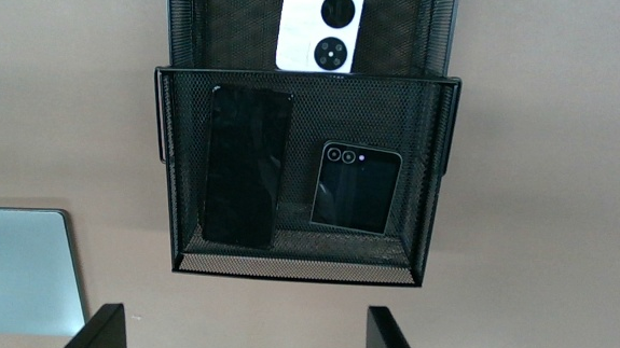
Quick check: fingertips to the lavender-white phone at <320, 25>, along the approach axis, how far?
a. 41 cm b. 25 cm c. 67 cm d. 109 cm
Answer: b
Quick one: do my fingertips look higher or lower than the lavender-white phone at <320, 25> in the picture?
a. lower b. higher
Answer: a
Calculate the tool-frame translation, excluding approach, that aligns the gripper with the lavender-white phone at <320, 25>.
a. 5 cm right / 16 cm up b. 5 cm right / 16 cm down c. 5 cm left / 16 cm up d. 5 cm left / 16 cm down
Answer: a
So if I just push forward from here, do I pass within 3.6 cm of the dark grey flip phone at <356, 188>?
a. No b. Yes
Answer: a
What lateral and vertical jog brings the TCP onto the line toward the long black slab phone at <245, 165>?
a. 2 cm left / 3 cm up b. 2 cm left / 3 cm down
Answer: a
